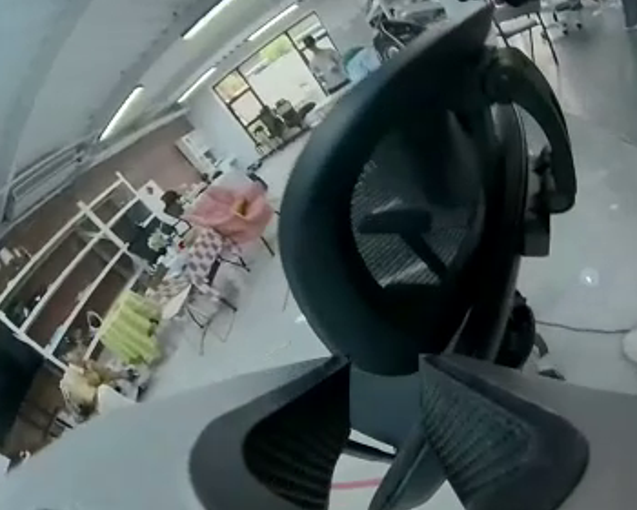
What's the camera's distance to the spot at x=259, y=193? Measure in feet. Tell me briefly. It's about 10.4 ft away.
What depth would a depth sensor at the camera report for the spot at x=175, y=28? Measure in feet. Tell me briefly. It's 9.5 ft away.
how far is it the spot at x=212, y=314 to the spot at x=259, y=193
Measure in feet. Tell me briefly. ~4.6 ft
